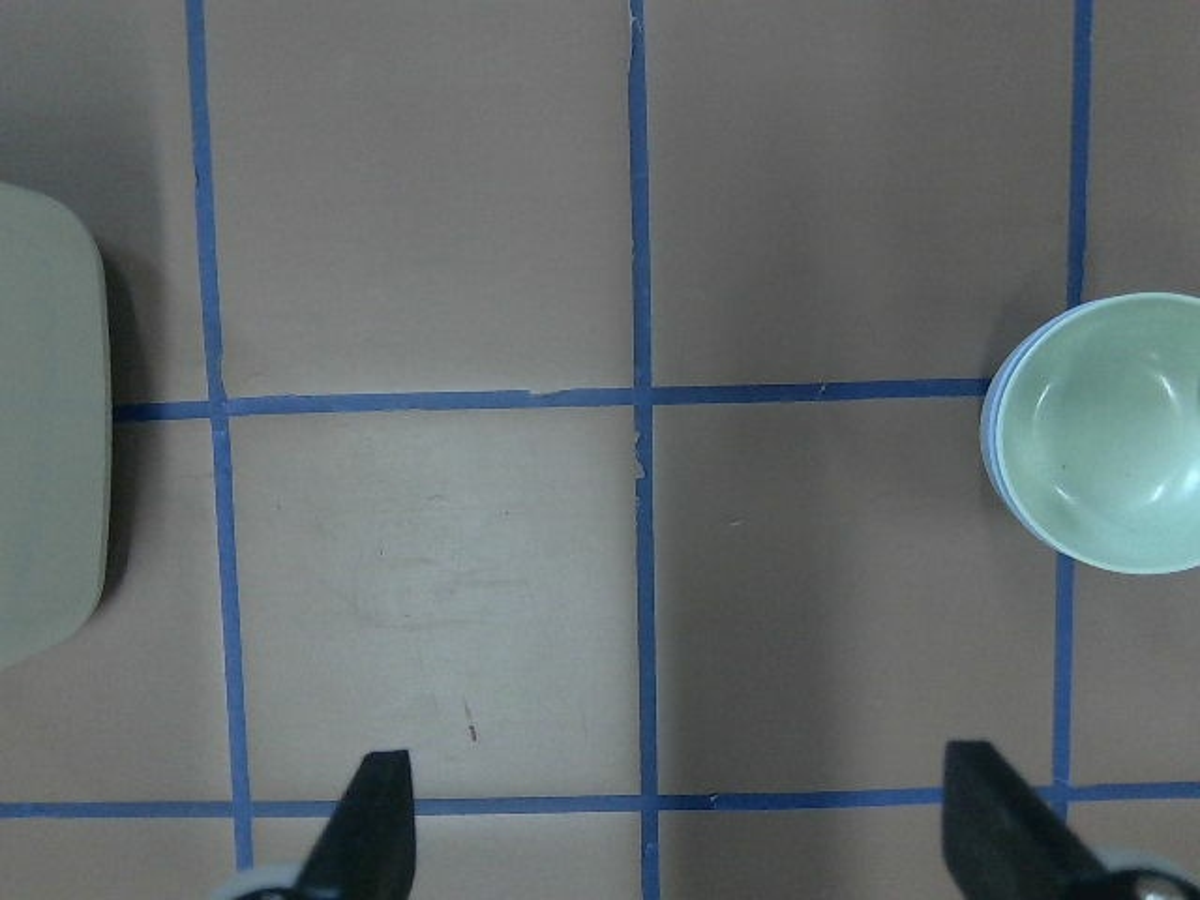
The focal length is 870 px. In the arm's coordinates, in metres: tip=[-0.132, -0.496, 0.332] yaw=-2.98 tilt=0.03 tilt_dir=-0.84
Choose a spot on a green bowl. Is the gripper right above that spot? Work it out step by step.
Green bowl: at (1090, 430)
Where the gripper would land: (636, 506)
Error right in the picture ≈ 0.256 m
Error up in the picture ≈ 0.040 m
Picture right, in the arm's axes = (cos(yaw), sin(yaw)) = (cos(-2.98), sin(-2.98)) = (-0.987, -0.161)
Picture up, in the arm's axes = (-sin(yaw), cos(yaw)) = (0.161, -0.987)
Move = error right * picture right + error up * picture up = 0.256 * (-0.987, -0.161) + 0.040 * (0.161, -0.987) = (-0.246, -0.081) m
Goal = tip + move = (-0.132, -0.496) + (-0.246, -0.081) = (-0.378, -0.577) m
Length of the move = sqrt((-0.246)^2 + (-0.081)^2) = 0.259 m
Lined up (within 0.02 m)? 0.259 >= 0.02, so no
